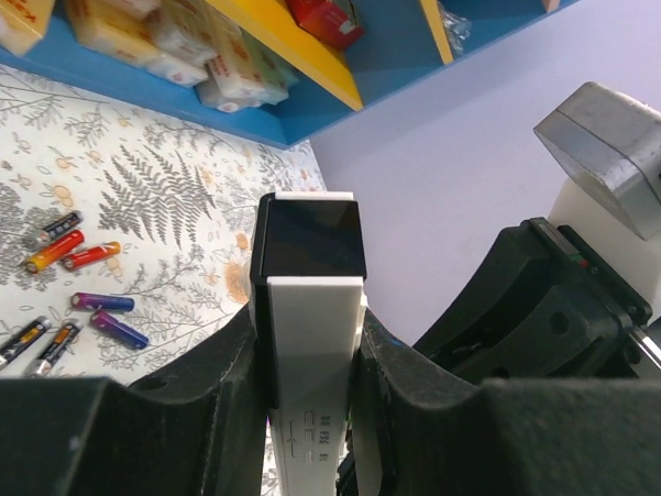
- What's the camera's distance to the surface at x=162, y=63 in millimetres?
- 403 mm
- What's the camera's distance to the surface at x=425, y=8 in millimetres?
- 423 mm
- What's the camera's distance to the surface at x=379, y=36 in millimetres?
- 606 mm
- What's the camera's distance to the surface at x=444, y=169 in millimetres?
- 777 mm
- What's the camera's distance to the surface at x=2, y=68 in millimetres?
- 285 mm
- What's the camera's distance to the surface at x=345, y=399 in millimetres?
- 111 mm
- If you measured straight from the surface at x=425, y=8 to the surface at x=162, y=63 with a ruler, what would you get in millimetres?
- 260 mm
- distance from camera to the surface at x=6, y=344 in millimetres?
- 222 mm
